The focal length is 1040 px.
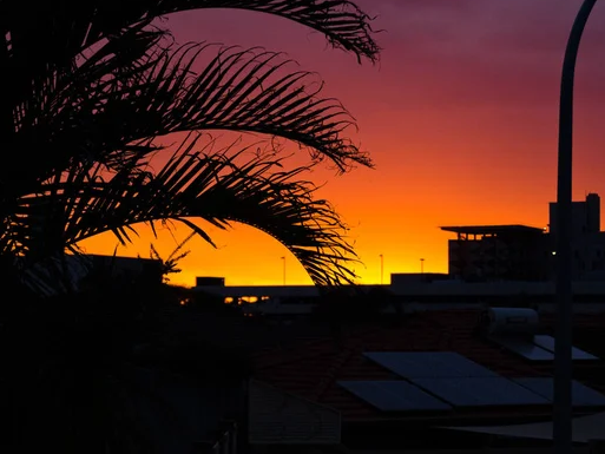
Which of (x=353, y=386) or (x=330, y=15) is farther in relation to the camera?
(x=353, y=386)

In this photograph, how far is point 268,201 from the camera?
20.3 ft

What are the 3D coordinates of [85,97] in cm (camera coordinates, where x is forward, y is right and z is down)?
(546, -114, -68)

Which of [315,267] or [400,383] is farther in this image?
[400,383]

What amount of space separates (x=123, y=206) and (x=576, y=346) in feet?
129

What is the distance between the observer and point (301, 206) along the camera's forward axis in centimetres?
629

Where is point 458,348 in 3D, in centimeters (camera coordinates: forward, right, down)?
(3948, 591, 462)

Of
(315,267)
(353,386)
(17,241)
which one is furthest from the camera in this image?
(353,386)

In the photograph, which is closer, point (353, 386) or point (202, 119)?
point (202, 119)

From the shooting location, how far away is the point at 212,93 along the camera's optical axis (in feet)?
19.8

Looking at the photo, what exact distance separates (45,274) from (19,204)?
1.42ft

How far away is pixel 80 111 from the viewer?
18.0 ft

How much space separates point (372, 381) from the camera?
3287 centimetres

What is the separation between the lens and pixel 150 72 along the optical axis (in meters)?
6.05

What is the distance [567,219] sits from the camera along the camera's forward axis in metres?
11.3

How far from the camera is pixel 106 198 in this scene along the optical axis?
5.03 meters

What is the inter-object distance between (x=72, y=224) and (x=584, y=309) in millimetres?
69562

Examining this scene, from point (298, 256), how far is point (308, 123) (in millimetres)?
837

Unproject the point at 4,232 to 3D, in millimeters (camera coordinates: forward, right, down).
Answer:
(5360, -1537, 30)

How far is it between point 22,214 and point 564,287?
7236 millimetres

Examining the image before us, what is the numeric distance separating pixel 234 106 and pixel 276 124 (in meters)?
0.35

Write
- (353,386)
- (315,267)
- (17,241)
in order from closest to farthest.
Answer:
(17,241), (315,267), (353,386)

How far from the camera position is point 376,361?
35428 millimetres
